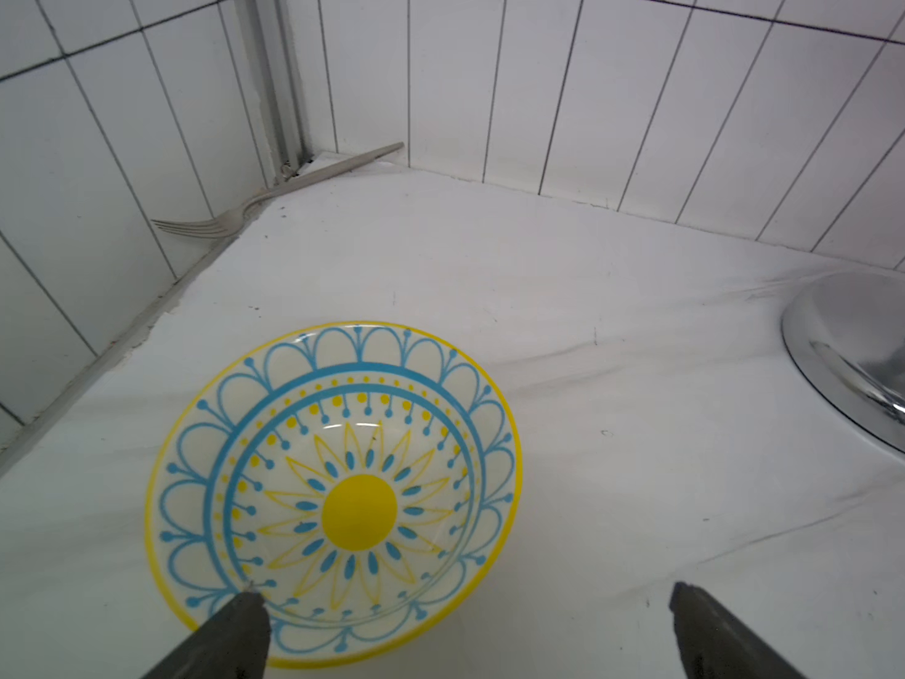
To center the gripper on the small patterned bowl near x=335, y=494, go left or right?
Answer: Left
am i left of the fork near x=228, y=223
Answer: No
How far ahead along the tool axis is the small patterned bowl near x=335, y=494 from the TCP?
Answer: 76 mm
What depth would a depth sensor at the camera report for the fork near x=228, y=223?
Answer: 319 mm
In the gripper frame, how far must I translate up or down so I'm aligned with the fork near x=228, y=223?
Answer: Up: 39 mm
